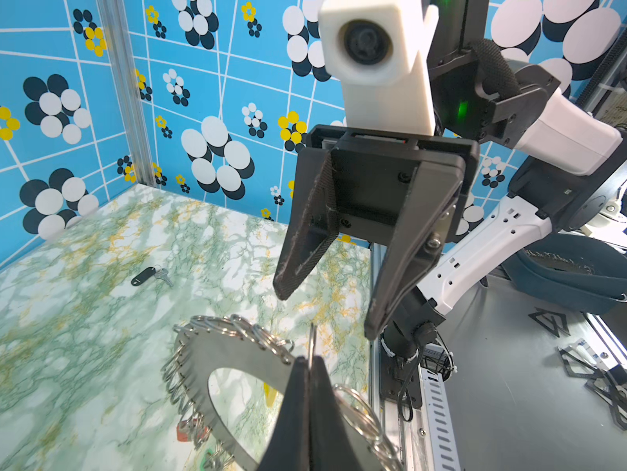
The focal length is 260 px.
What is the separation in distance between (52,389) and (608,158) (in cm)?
77.1

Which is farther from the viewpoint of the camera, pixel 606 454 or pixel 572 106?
pixel 606 454

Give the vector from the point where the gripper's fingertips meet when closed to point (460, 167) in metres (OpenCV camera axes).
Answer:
(0.072, -0.075, 0.027)

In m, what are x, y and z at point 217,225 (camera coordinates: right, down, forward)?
(-0.254, -0.029, 0.688)

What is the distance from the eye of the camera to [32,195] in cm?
52.3

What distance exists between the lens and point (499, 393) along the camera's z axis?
504mm

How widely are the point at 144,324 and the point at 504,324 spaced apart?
0.76 meters

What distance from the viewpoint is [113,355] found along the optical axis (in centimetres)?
42.0

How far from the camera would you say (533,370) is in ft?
1.80

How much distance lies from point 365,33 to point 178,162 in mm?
800

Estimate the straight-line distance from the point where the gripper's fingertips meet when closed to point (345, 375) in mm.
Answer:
421

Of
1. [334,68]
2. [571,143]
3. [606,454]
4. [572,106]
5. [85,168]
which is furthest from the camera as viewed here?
[85,168]

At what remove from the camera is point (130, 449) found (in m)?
0.35

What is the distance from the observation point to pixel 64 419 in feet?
1.17

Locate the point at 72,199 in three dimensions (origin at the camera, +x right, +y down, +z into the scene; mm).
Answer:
(-576, -83, 606)

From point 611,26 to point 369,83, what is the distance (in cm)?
67.2

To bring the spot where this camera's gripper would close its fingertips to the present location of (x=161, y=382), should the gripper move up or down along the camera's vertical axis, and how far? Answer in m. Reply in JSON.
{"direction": "down", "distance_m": 0.162}

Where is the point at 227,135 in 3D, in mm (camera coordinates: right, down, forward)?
(-235, -258, 692)

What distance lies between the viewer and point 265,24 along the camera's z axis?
1.747 feet

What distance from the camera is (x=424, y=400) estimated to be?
468 millimetres

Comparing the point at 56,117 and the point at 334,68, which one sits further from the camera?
the point at 56,117

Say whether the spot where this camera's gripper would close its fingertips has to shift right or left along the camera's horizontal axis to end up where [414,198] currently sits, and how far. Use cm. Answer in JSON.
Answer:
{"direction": "right", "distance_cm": 5.0}

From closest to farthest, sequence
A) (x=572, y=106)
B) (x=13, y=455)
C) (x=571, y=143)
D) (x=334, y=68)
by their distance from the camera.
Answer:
(x=334, y=68), (x=572, y=106), (x=571, y=143), (x=13, y=455)

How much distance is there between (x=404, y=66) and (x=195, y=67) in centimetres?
67.5

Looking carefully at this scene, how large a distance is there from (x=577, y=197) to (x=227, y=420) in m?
0.55

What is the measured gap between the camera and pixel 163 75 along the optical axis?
2.059ft

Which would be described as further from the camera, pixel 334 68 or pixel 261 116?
pixel 261 116
